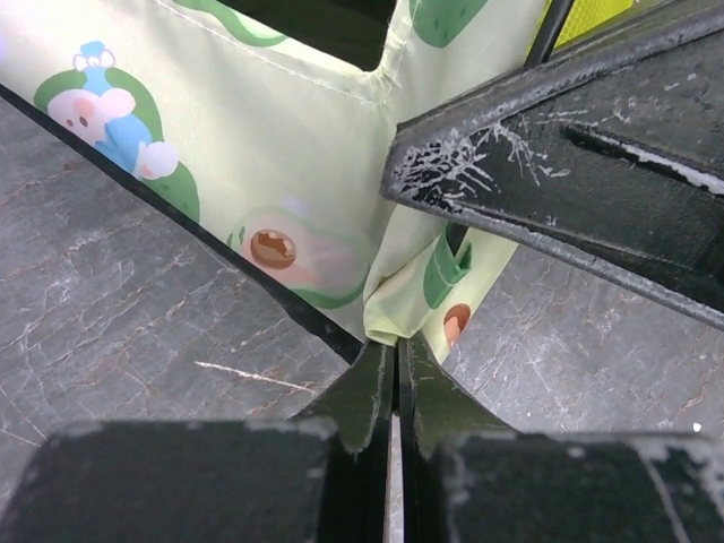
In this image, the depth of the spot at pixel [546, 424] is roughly 31cm.
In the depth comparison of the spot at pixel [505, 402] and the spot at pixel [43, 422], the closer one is the spot at pixel [43, 422].
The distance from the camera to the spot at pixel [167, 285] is 29cm.
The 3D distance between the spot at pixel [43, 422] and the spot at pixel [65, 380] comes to 2cm.
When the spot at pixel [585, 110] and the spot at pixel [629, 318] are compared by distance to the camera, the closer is the spot at pixel [585, 110].
